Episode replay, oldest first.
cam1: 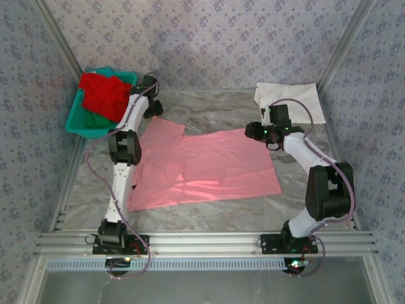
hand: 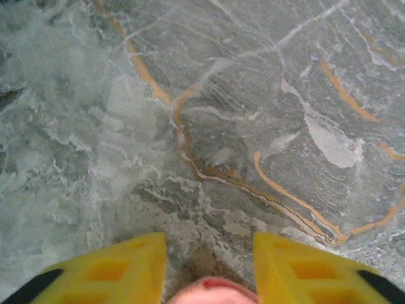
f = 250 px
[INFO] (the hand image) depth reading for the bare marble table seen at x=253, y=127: 92 mm.
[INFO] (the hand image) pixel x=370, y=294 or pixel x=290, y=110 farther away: Pixel x=290, y=110.
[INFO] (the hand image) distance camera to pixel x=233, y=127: 91 mm.
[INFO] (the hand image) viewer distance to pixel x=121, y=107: 89 mm.
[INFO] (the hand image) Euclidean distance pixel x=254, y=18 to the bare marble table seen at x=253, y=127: 39 mm.
